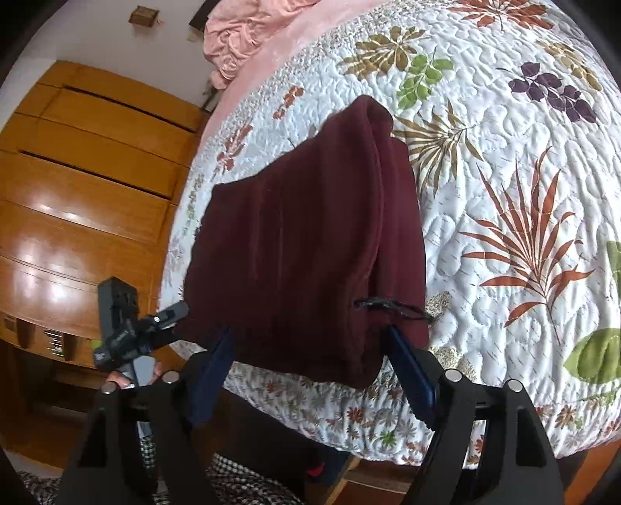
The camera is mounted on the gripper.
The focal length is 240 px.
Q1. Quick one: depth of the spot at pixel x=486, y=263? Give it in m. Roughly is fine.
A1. Approximately 0.12 m

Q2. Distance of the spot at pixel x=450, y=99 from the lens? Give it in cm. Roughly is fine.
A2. Approximately 15 cm

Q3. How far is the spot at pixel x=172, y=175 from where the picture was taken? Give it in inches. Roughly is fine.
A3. Approximately 67 in

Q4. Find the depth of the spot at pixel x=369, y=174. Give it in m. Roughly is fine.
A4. Approximately 0.13 m

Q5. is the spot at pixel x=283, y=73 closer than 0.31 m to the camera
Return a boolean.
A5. False

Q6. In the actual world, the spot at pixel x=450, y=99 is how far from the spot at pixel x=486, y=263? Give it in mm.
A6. Approximately 150 mm

